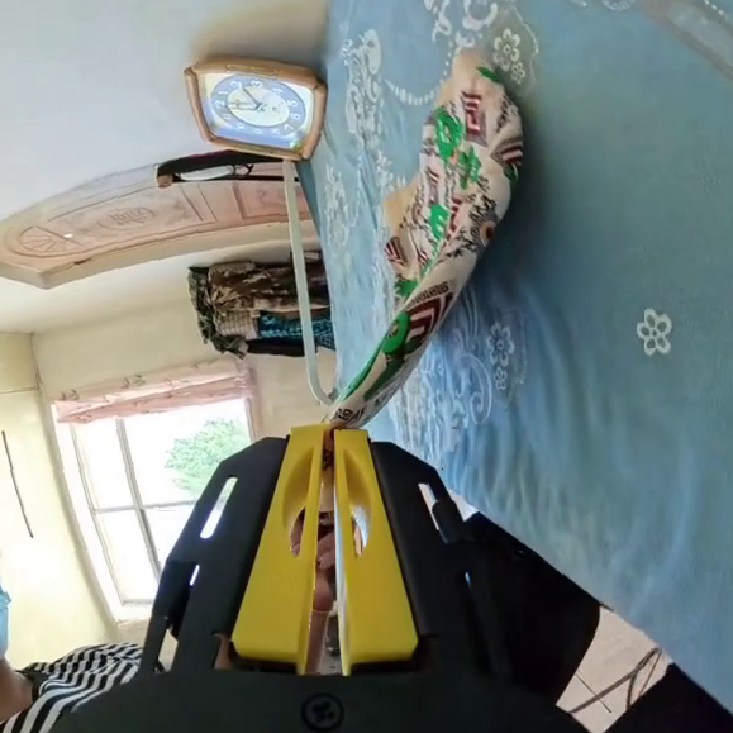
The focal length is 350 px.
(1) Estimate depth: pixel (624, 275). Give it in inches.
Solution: about 7.6in
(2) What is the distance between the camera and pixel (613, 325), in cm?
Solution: about 20.8cm
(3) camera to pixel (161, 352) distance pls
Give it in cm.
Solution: about 324.4cm
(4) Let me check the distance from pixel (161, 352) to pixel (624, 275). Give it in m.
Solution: about 3.775m
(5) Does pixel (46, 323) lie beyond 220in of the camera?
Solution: no
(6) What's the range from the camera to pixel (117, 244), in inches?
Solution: about 79.0in
